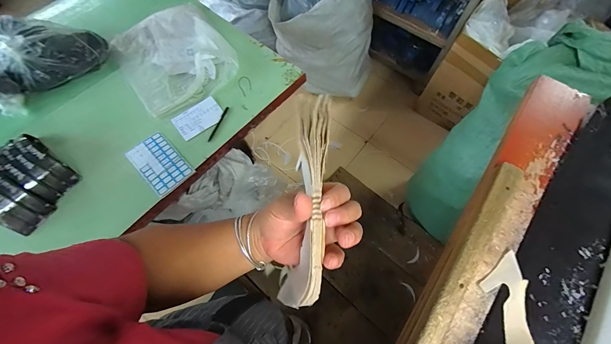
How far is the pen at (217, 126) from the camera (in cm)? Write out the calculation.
Opposite edges: (228, 106), (208, 142)
Physical span across the line of sight ≈ 13.6 cm
Span in the image = √((228 − 208)² + (142 − 106)²) = 41 px
Focal length ≈ 270 px
Distance = focal length × physical span ÷ span in the image = 270 × 13.6 ÷ 41 = 89.6 cm
